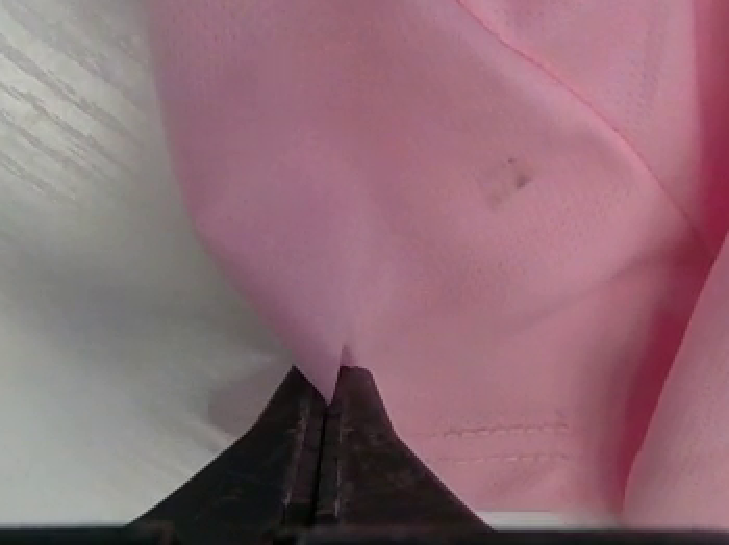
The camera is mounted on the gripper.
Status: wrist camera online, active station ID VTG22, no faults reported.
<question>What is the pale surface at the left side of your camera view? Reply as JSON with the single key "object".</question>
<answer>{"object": "tabletop with a wood-grain pattern"}</answer>
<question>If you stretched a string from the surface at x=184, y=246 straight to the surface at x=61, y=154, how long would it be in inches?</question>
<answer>about 1.0 inches</answer>
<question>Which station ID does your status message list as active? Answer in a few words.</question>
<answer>Station VTG22</answer>
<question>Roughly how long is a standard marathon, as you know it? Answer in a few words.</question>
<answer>About 42.2 kilometres</answer>
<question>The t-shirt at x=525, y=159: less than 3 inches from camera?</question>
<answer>no</answer>
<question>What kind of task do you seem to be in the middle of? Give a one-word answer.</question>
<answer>Folding</answer>
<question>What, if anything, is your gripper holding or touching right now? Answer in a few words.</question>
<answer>The edge of some pink fabric</answer>
